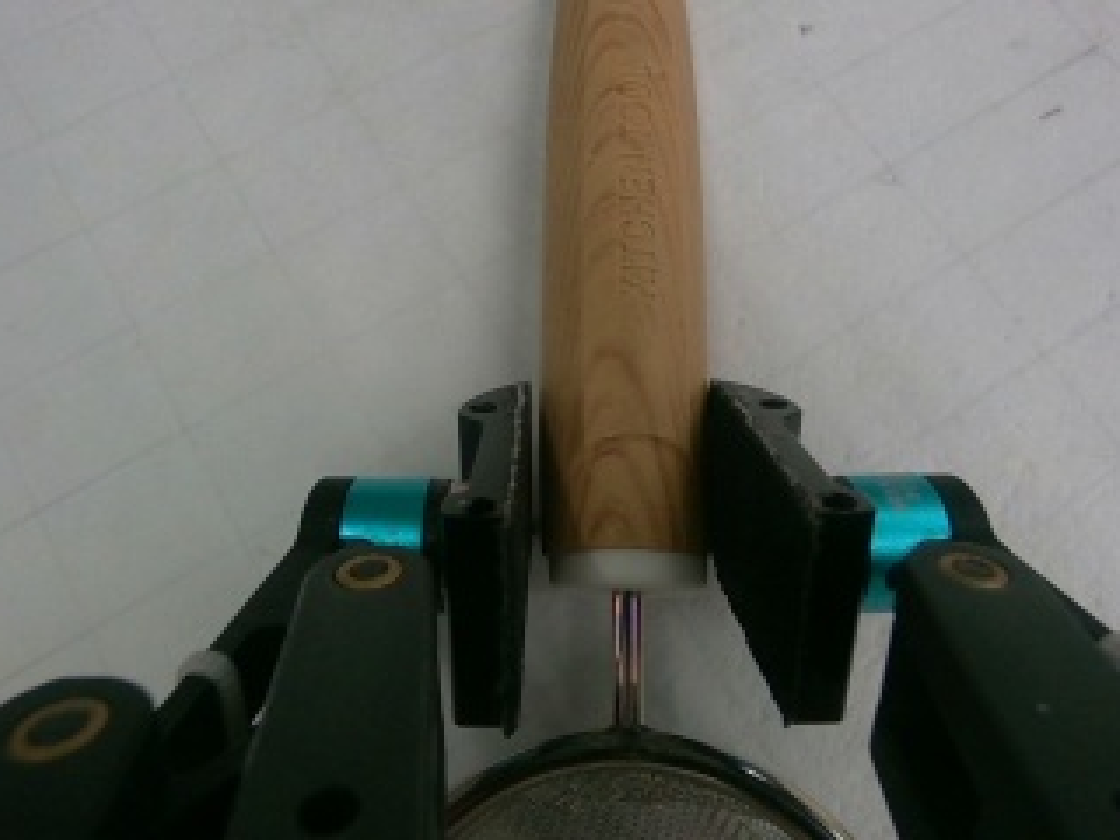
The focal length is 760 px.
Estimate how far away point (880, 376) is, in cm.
12.3
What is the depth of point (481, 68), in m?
0.139
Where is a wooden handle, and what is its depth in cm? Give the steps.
Pixel: (621, 271)
Opposite edges: (544, 295), (701, 295)
Span in pixels = 701 − 544 = 157 px
Real span ≈ 2.0 cm
Distance from the camera = focal length × real span / span in pixels = 760 × 2.0 / 157 = 9.7 cm
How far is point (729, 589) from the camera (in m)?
0.085
